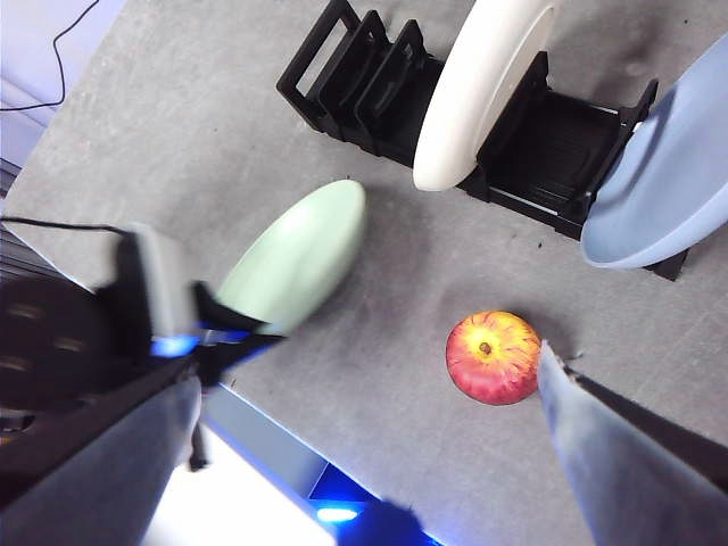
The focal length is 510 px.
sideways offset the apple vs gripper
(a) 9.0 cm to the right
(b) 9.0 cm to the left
a

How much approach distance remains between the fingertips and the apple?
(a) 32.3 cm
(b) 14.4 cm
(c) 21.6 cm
c

